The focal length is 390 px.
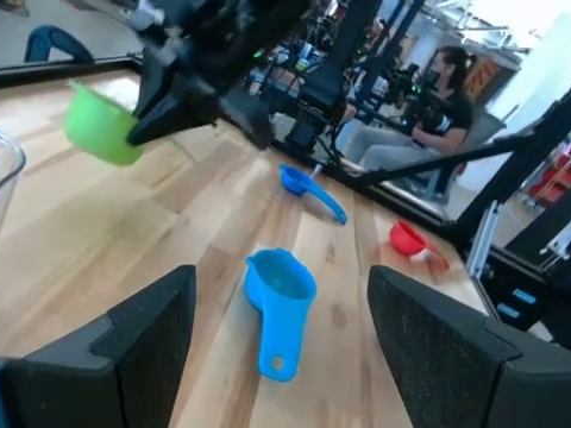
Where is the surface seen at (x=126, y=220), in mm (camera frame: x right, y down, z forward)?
(-154, 6, 359)

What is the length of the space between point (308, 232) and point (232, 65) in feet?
0.865

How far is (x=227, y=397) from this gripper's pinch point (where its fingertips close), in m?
0.190

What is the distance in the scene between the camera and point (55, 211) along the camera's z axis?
1.055 ft

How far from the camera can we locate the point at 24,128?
397mm

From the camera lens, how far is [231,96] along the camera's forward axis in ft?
0.987

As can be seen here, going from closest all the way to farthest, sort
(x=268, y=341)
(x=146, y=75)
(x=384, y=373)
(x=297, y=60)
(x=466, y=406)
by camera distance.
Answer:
(x=466, y=406)
(x=268, y=341)
(x=146, y=75)
(x=384, y=373)
(x=297, y=60)

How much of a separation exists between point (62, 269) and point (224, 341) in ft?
0.446

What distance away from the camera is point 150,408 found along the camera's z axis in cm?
7.0

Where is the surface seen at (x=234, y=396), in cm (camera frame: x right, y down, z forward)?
(-3.6, 12.7, 26.5)

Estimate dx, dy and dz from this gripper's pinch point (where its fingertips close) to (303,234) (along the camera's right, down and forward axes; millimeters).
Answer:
(22, 8, 406)

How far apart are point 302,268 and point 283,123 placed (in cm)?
48.7

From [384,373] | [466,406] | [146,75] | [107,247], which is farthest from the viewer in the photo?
[384,373]

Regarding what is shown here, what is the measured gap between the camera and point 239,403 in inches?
10.34

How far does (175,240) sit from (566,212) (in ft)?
11.949

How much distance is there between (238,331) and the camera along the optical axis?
0.317m

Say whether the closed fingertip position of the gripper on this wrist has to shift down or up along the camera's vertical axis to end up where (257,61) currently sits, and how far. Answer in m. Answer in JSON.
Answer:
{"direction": "up", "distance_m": 0.156}

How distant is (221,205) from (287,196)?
14.2 centimetres

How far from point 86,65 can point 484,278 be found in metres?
0.830

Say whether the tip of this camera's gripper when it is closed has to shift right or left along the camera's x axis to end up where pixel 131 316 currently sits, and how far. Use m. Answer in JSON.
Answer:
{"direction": "left", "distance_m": 0.029}

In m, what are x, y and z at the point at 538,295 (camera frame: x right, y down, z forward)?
(0.495, 0.161, 0.798)

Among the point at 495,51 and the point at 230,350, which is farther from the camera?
the point at 495,51

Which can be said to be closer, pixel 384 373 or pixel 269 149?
pixel 384 373

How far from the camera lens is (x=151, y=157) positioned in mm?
485

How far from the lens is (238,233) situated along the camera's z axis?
440 millimetres

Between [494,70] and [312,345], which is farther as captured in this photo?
[494,70]

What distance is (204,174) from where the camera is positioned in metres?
0.519
